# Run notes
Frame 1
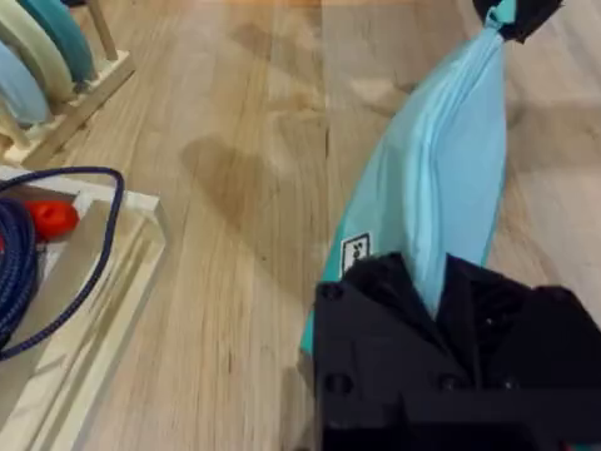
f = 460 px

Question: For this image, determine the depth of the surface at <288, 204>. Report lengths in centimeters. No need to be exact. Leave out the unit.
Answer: 30

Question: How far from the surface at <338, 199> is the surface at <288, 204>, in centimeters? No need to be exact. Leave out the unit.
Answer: 3

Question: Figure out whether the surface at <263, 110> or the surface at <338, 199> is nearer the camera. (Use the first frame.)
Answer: surface at <338, 199>

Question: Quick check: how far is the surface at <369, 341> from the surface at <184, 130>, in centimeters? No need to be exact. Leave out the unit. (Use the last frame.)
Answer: 26

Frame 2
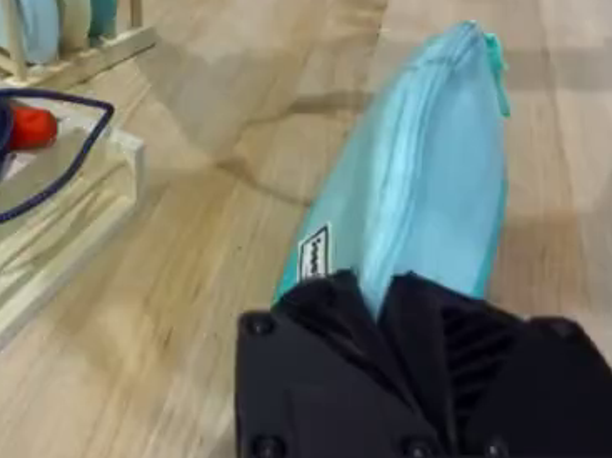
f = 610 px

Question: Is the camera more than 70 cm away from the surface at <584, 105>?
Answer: No

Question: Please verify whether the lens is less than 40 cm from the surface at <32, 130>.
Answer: Yes

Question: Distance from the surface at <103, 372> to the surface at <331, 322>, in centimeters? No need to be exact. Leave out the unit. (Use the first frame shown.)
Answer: 16

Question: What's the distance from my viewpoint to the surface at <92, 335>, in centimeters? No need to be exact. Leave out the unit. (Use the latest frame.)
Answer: 25

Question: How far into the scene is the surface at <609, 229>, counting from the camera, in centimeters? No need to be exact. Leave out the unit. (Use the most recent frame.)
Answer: 37

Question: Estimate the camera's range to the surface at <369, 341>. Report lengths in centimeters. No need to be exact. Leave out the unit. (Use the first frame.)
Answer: 12

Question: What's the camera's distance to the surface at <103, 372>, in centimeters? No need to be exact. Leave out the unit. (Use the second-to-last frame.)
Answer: 23

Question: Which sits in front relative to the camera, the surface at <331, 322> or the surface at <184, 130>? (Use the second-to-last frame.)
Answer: surface at <331, 322>

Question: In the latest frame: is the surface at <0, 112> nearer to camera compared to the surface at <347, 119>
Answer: Yes

